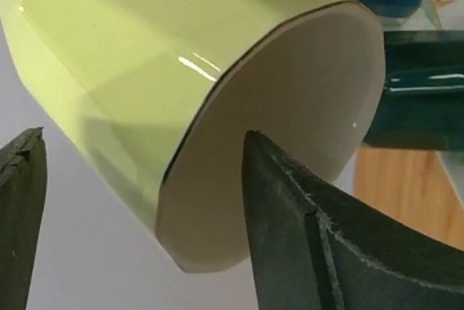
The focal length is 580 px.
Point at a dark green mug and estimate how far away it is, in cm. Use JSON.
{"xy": [458, 80], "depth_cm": 32.8}
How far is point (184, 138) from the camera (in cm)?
12.2
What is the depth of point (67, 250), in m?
0.615
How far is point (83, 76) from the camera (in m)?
0.146
